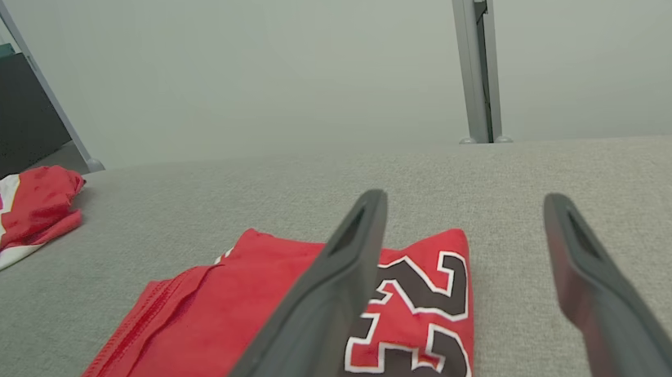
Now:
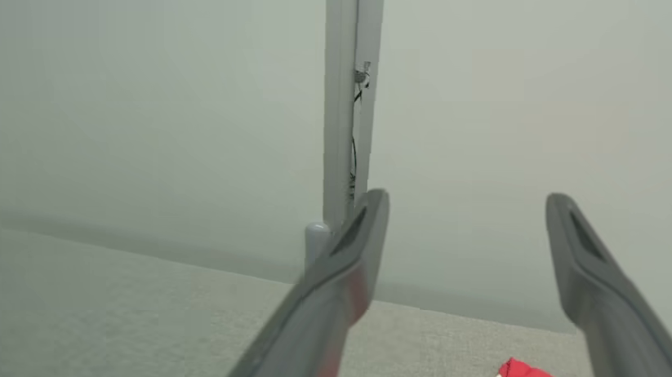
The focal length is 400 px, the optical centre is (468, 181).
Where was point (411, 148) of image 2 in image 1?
[529, 50]
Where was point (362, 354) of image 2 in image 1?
[549, 148]
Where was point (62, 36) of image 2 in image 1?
[266, 41]
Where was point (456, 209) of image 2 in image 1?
[574, 94]
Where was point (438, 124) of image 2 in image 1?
[546, 23]
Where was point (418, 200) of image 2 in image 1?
[542, 95]
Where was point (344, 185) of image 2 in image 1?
[480, 93]
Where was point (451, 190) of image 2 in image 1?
[567, 78]
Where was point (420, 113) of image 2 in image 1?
[530, 18]
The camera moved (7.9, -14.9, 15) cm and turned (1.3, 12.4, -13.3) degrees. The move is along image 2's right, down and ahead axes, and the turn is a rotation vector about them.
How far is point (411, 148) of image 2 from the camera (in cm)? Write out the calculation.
Match in image 1: (529, 50)
Lens distortion: small
With the camera's turn undone = (529, 50) rotated by (-1.3, -12.4, 13.3) degrees = (469, 69)
Disparity in y = 69 - 148 = -79 px
Pixels from centre = 69 - 181 = -112 px
Depth = (focal length · move down - pixels from centre · move ahead) / disparity = (400 · (-14.9) - (-112) · 15) / (-79) = (-5960 - (-1680)) / (-79) = -4280 / (-79) = 54.2 cm
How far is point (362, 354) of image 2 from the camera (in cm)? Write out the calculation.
Match in image 1: (549, 148)
Lens distortion: small
With the camera's turn undone = (549, 148) rotated by (-1.3, -12.4, 13.3) degrees = (466, 167)
Disparity in y = 167 - 354 = -187 px
Pixels from centre = 167 - 181 = -14 px
Depth = (focal length · move down - pixels from centre · move ahead) / disparity = (400 · (-14.9) - (-14) · 15) / (-187) = (-5960 - (-210)) / (-187) = -5750 / (-187) = 30.7 cm
